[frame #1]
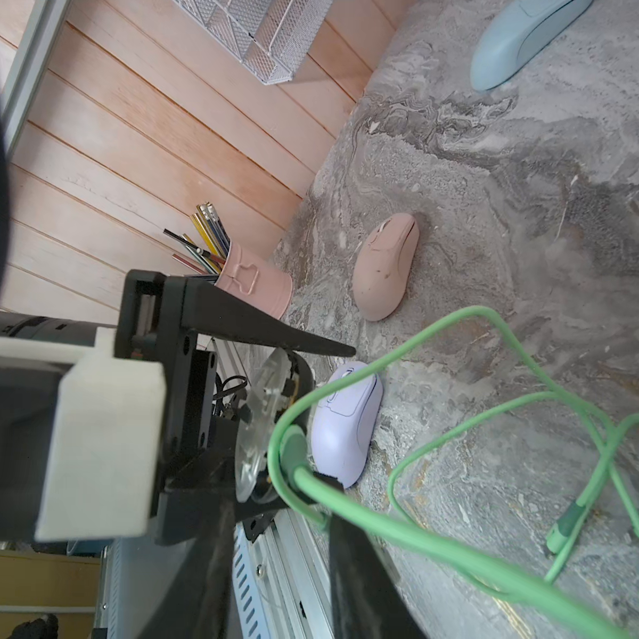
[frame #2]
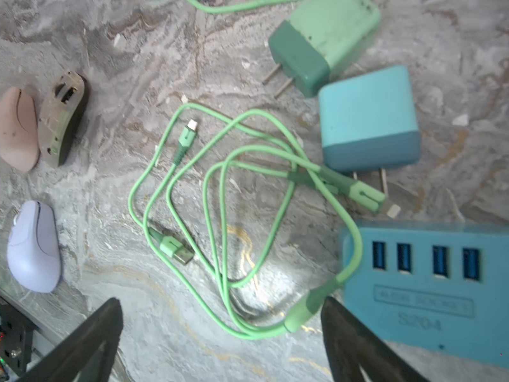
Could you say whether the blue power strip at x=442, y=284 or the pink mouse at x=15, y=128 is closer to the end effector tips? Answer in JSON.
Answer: {"answer": "blue power strip"}
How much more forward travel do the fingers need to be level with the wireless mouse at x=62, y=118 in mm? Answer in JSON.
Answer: {"answer_mm": 188}
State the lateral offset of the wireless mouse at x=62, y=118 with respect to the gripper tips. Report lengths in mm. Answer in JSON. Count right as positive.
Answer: {"right_mm": -186}
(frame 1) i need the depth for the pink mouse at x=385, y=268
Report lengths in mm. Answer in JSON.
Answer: {"answer_mm": 348}
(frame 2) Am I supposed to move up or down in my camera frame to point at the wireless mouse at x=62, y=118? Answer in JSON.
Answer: {"answer": "up"}
